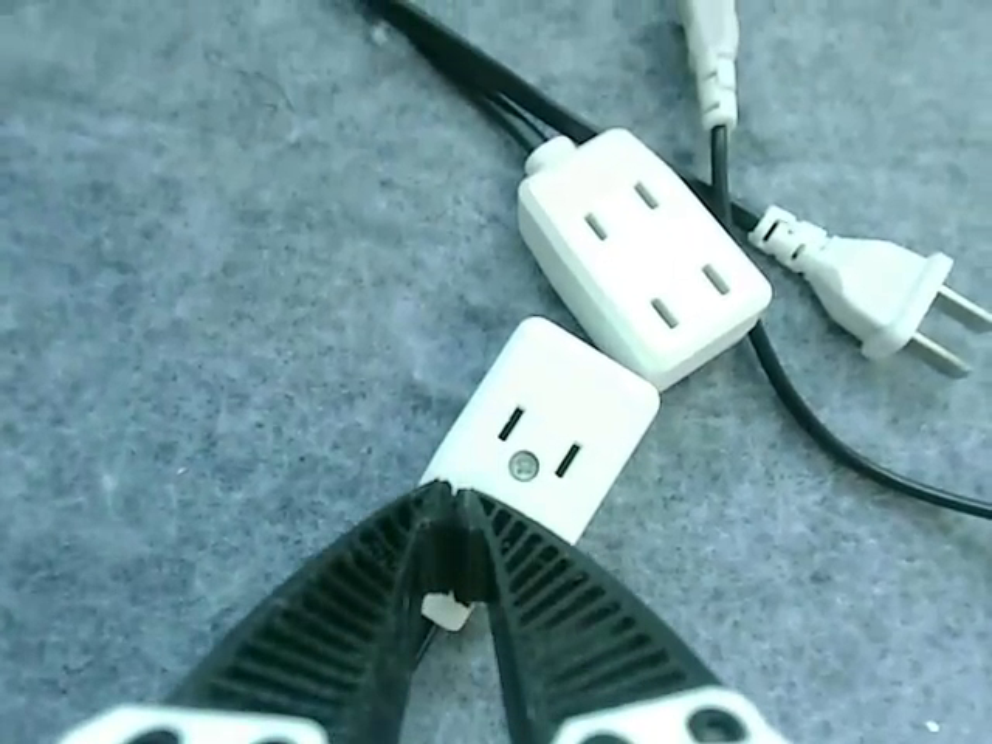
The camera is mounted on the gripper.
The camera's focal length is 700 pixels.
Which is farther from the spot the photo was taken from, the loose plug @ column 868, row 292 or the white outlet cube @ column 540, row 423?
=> the loose plug
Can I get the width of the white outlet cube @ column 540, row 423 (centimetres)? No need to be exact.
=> 3 centimetres
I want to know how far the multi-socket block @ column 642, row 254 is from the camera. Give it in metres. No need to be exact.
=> 0.13 metres
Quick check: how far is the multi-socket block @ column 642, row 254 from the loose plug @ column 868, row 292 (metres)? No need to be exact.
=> 0.05 metres
